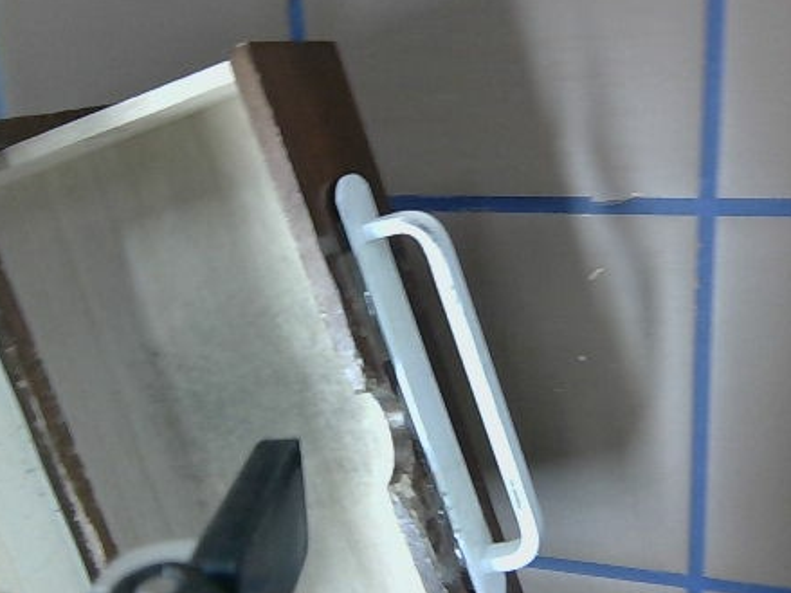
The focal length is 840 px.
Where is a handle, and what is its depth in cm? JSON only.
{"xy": [370, 229], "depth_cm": 34.1}
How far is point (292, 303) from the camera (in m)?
0.395
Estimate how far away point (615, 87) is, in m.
0.451
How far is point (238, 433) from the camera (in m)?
0.424
